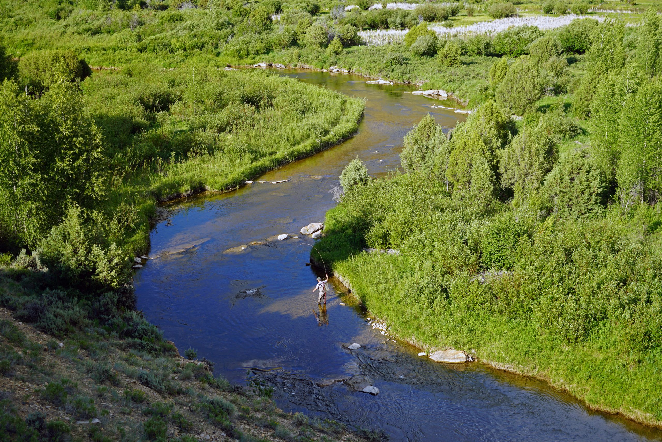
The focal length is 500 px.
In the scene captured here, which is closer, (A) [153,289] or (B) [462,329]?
(B) [462,329]

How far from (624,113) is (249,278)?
18495 millimetres

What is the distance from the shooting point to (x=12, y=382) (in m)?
9.23

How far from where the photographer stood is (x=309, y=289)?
19578 millimetres

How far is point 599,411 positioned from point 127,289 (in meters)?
15.1

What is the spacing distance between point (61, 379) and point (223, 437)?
3.44 m

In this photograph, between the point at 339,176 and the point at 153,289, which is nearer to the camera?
the point at 153,289

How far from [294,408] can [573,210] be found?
14695 mm

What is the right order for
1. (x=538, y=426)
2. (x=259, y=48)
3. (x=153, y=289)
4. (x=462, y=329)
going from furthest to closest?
(x=259, y=48)
(x=153, y=289)
(x=462, y=329)
(x=538, y=426)

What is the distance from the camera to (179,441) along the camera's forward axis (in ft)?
28.9

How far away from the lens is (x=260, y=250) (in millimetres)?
22375

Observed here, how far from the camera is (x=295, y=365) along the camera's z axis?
597 inches

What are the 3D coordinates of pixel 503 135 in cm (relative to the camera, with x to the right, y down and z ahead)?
(967, -480, 2816)

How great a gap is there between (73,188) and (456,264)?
46.8 ft

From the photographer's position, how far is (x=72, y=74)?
46938mm

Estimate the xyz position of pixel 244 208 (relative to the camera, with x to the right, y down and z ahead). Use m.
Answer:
(-4.73, -0.70, 27.31)

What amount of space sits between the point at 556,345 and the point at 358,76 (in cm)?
5889

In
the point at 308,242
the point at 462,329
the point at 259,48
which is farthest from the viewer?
the point at 259,48

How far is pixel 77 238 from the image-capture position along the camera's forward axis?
16.3 metres

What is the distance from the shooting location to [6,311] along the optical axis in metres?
12.8

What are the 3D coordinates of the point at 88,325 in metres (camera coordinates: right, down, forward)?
(-6.67, 2.87, 13.77)

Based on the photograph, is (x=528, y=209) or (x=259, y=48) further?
(x=259, y=48)

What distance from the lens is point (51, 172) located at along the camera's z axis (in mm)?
17828
